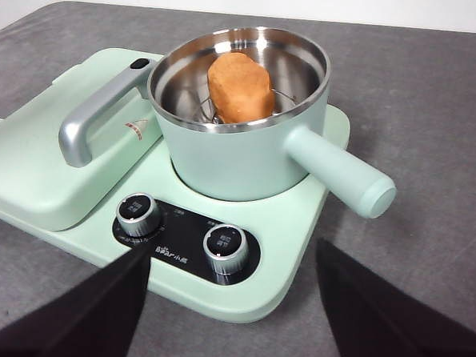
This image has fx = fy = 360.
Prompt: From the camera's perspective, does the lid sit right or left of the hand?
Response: left

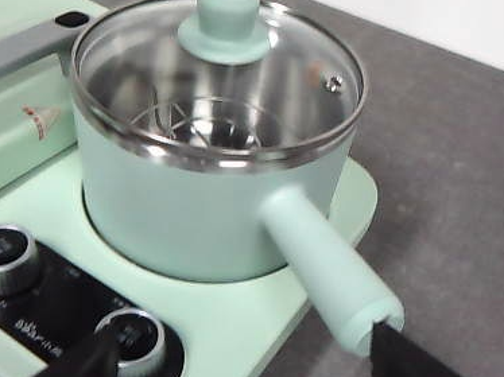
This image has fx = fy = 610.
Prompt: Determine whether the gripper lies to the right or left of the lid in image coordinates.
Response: right

